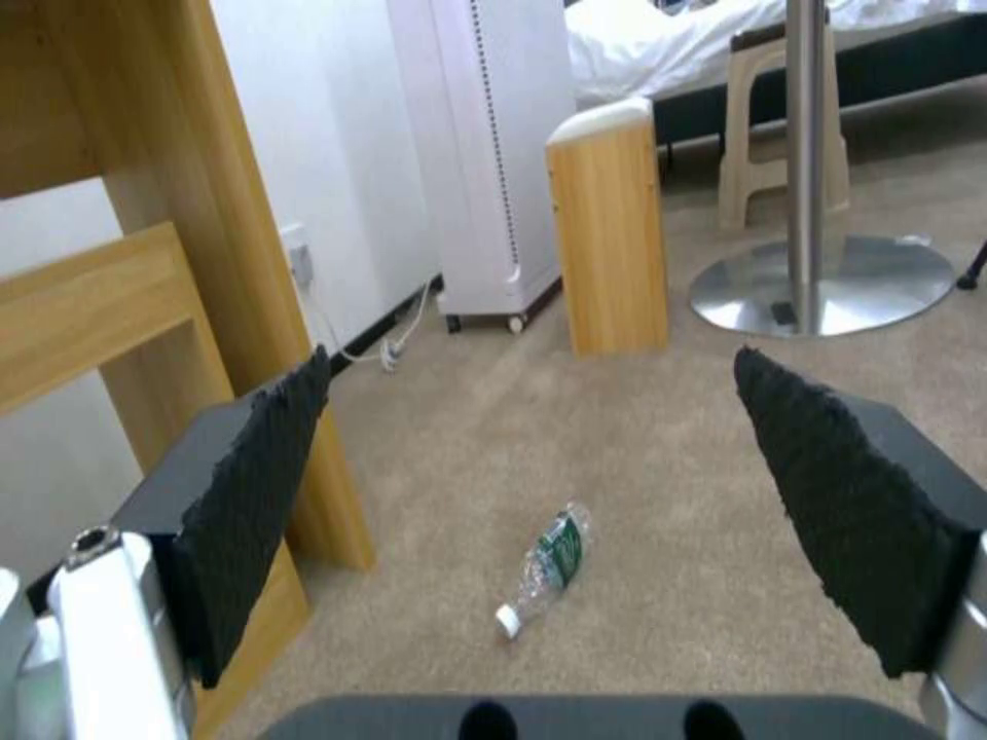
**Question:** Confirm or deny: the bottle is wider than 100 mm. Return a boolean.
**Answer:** False

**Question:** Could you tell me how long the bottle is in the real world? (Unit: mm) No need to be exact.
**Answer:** 224 mm.

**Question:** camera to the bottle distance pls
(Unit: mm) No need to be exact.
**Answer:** 680 mm.

